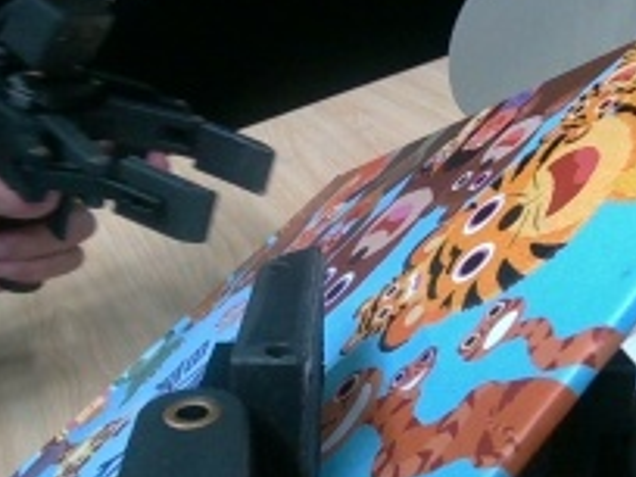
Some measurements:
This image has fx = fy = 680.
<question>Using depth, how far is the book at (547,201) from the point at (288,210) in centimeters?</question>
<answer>40.1 cm</answer>
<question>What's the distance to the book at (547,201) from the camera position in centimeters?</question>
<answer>9.3 cm</answer>
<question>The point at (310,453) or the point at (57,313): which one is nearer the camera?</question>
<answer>the point at (310,453)</answer>
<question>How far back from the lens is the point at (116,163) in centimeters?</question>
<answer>27.2 cm</answer>
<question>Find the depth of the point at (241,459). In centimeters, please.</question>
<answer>6.2 cm</answer>
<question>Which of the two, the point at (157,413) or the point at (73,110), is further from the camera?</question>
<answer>the point at (73,110)</answer>
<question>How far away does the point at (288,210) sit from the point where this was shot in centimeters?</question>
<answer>49.0 cm</answer>
